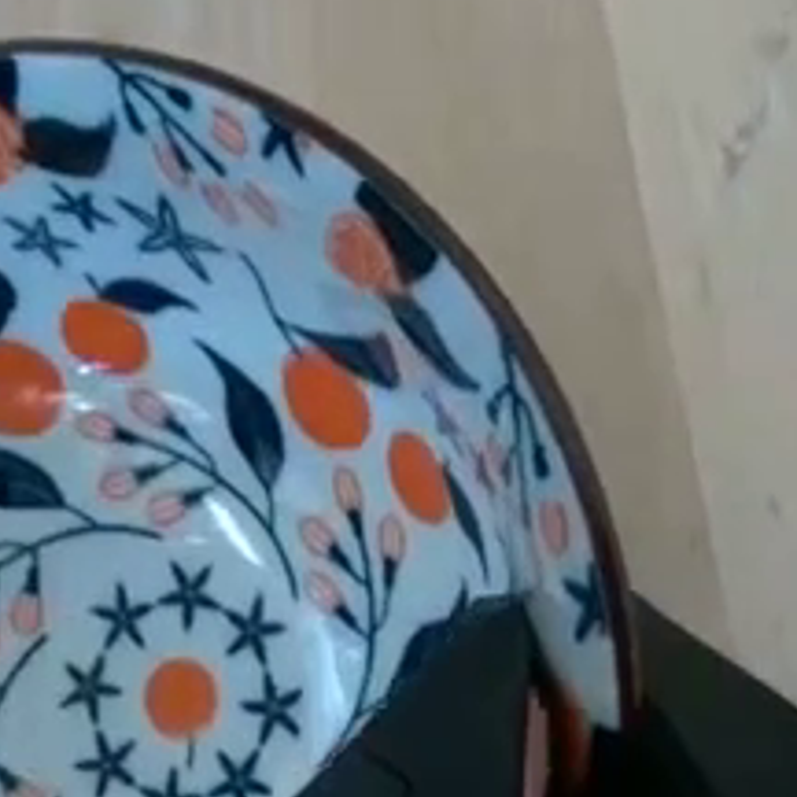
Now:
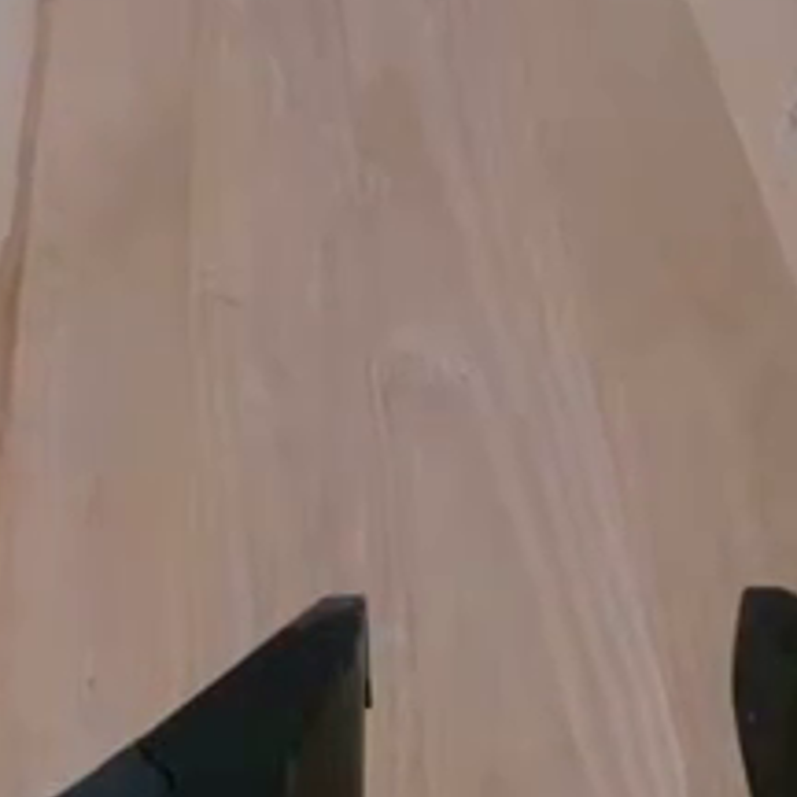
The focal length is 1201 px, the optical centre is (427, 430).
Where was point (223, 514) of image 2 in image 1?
out of view
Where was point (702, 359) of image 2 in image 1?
hidden
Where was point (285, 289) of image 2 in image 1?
out of view
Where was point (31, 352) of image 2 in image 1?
out of view
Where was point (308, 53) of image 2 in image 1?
out of view
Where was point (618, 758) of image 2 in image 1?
out of view
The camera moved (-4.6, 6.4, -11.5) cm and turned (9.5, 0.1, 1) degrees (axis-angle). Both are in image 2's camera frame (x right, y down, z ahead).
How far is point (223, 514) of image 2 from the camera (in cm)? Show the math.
In image 1: out of view, so can't triangulate
Depth by eye ≈ 26.3 cm
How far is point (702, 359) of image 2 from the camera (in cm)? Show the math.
In image 1: hidden, so can't triangulate
Depth by eye ≈ 25.8 cm
